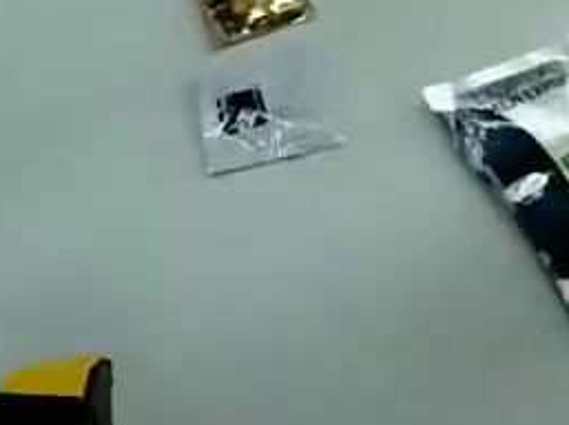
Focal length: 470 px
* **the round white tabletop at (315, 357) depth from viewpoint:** 0.170 metres
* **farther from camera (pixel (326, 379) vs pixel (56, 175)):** Pixel (56, 175)
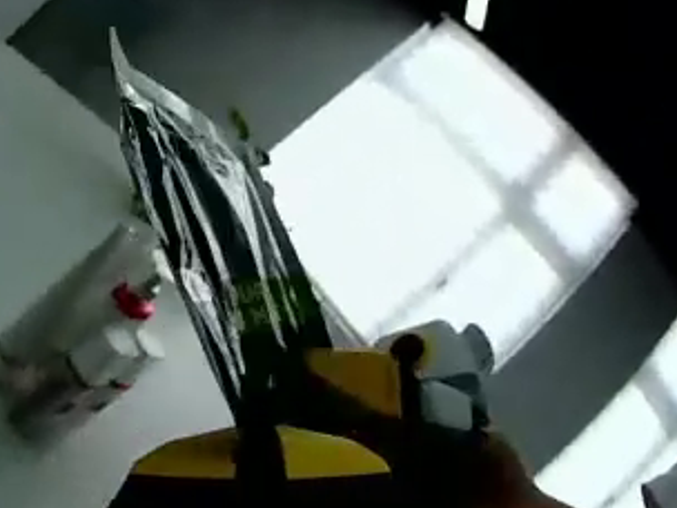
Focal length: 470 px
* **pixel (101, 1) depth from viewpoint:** 2.836 metres
